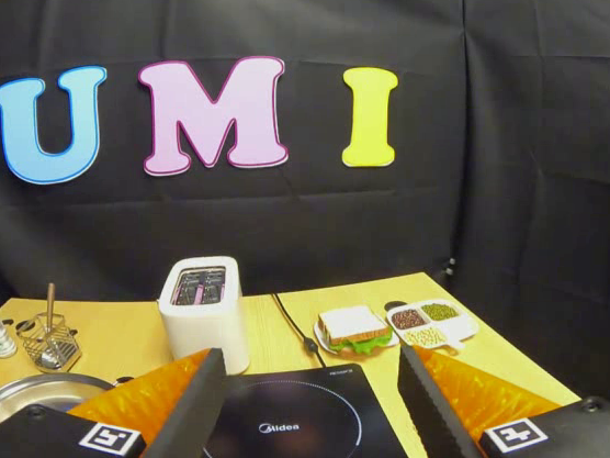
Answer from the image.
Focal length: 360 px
Seen from the camera, pixel (154, 255) lies at a depth of 871 mm.
The depth at pixel (308, 202) is 939 mm.
Of pixel (340, 383) and pixel (313, 204), the one nearer the lens is pixel (340, 383).
The estimated depth of pixel (99, 42) from the camera is 644 mm.
